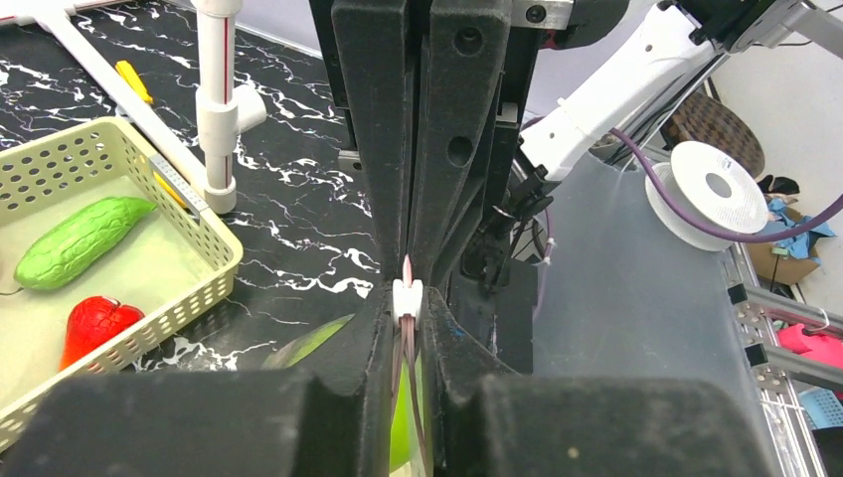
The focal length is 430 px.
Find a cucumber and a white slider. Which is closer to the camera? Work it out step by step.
Cucumber: pixel (80, 238), depth ≈ 39.6 cm
White slider: pixel (408, 295), depth ≈ 13.9 cm
Comparison: 13.9 < 39.6
Closer: white slider
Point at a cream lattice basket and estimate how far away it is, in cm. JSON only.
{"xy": [215, 233], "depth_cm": 40.5}
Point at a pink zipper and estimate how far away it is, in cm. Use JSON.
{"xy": [408, 266], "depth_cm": 14.7}
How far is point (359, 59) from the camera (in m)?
0.127
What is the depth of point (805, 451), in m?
0.609
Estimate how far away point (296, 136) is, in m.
0.597
